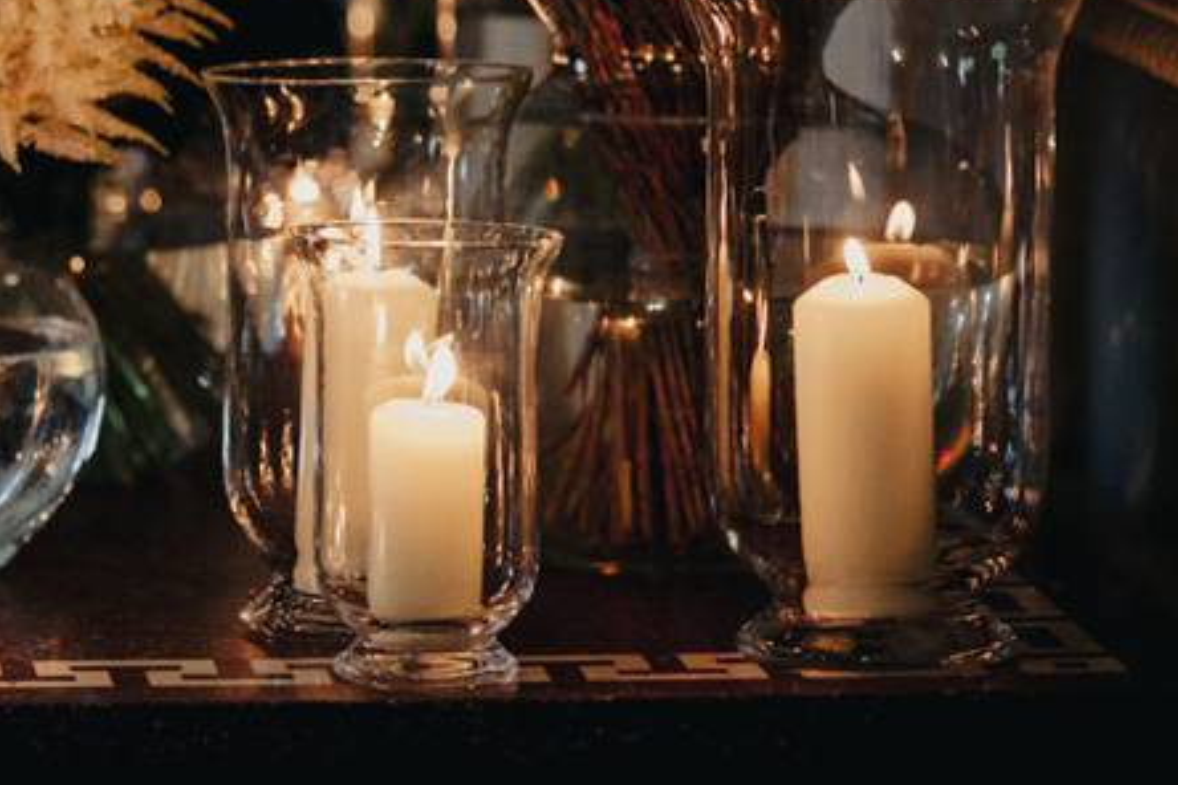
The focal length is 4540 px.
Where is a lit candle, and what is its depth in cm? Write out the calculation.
Position in the image: (866, 444)
Edges: (855, 242), (868, 616)
Span in the image = sqrt((868 - 855)^2 + (616 - 242)^2) = 374 px
True span: about 15.1 cm
Depth = focal length * true span / span in the image = 4540 * 15.1 / 374 = 183.3 cm
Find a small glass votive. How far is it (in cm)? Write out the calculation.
Position in the image: (425, 444)
Edges: (420, 221), (431, 688)
Span in the image = sqrt((431 - 420)^2 + (688 - 221)^2) = 467 px
True span: about 18.9 cm
Depth = focal length * true span / span in the image = 4540 * 18.9 / 467 = 183.7 cm
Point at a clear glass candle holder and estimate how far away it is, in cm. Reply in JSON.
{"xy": [879, 295], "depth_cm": 182.5}
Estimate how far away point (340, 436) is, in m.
1.864
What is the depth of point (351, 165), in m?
1.955
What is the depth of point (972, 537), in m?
1.866
